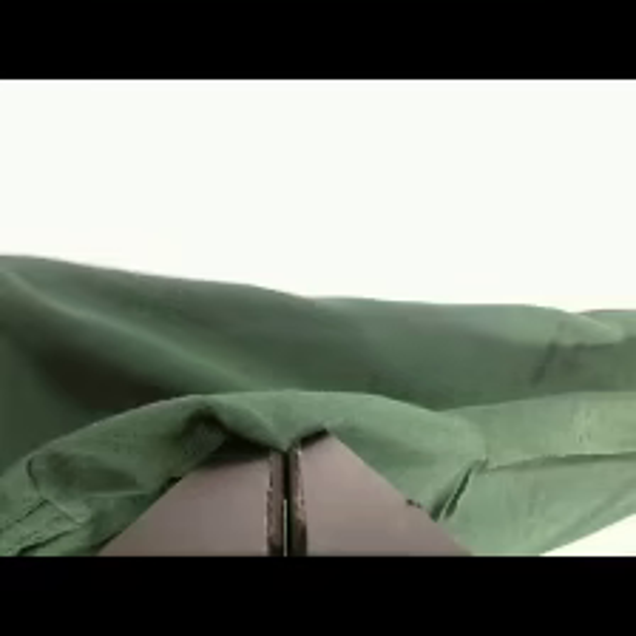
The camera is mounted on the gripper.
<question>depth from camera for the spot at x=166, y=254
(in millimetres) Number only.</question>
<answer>225</answer>
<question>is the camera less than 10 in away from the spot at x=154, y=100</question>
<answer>Yep</answer>
